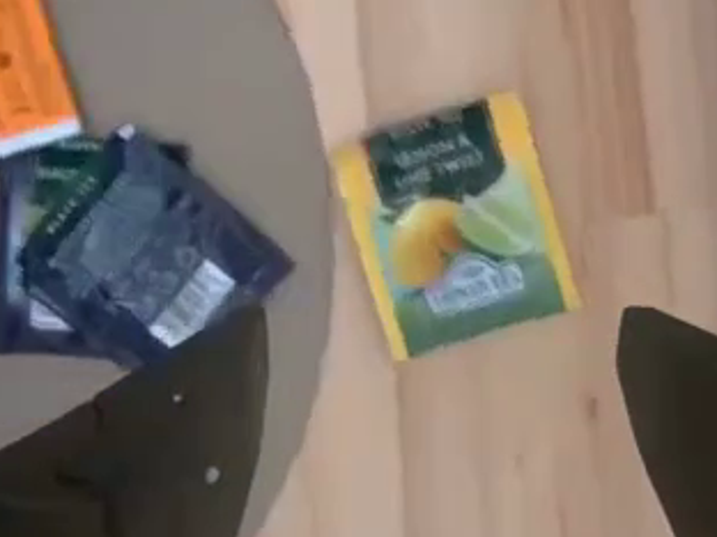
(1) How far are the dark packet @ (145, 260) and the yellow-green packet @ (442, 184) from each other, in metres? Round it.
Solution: About 0.10 metres apart.
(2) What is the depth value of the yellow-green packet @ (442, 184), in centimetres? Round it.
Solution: Around 25 centimetres.
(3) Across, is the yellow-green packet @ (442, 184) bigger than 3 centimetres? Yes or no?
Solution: Yes
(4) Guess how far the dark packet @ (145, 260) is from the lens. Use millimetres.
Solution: That's 247 millimetres.
